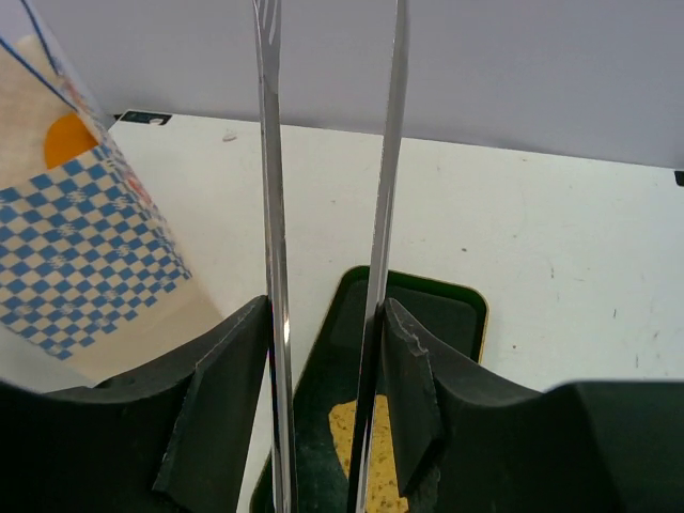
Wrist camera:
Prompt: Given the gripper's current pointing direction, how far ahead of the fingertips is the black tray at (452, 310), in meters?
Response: About 0.194m, forward only.

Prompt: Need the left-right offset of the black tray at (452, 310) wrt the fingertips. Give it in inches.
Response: For the black tray at (452, 310): 5.4in right.

